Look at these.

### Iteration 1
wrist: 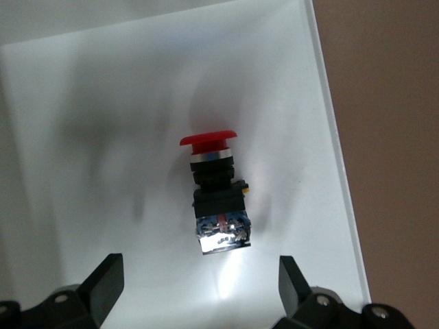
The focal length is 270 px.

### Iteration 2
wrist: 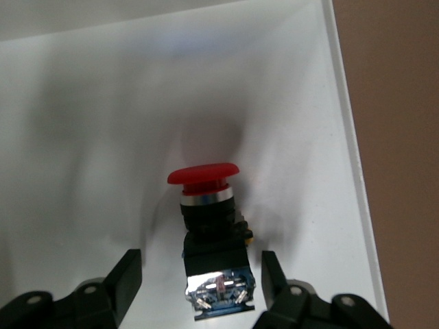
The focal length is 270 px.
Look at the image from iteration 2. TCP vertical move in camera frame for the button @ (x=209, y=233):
Up
